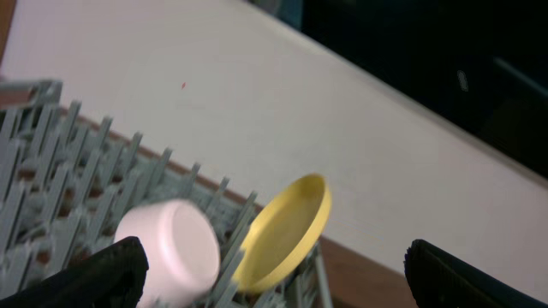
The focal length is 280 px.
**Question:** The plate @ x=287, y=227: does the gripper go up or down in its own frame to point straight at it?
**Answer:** Down

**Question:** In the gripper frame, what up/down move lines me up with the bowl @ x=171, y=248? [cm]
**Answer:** 11.6 cm down

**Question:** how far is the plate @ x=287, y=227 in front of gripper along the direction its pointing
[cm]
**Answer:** 23.9 cm

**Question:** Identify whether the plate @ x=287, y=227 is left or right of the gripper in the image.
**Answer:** Right

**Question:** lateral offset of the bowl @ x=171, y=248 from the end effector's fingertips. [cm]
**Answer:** 9.5 cm left

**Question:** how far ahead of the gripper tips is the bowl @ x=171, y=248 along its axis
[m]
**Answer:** 0.118 m

